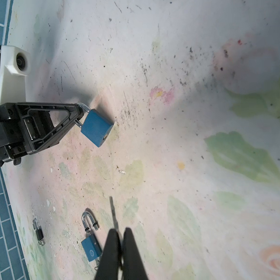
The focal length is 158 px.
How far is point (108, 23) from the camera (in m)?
0.197
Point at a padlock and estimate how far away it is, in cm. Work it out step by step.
Location: (96, 127)
Edge pixels: (82, 133), (98, 112)
Span in the image = sqrt((98 - 82)^2 + (133 - 112)^2) = 26 px
Real span: about 3.6 cm
Distance = focal length * real span / span in the image = 158 * 3.6 / 26 = 21.9 cm
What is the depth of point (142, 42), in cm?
16.9
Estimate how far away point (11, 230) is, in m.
0.765
